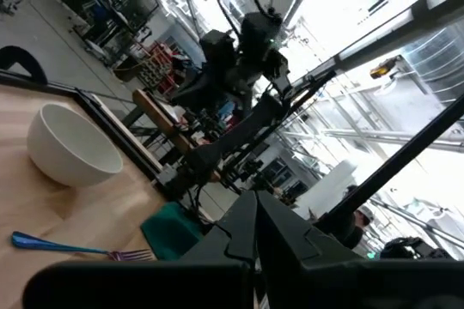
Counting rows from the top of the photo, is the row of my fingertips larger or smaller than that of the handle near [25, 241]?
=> The row number is smaller for the fingertips.
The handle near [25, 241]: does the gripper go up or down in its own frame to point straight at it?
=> It's down.
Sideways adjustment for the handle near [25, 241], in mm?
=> 246mm to the left or so.
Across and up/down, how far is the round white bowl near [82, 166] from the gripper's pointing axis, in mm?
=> You'd move 231mm to the left and 95mm down.
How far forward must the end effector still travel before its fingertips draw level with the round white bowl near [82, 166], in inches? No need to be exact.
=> 11in forward.
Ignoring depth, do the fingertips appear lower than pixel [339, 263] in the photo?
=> No.
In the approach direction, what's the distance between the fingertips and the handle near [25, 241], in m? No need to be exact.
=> The handle near [25, 241]: 0.16m.
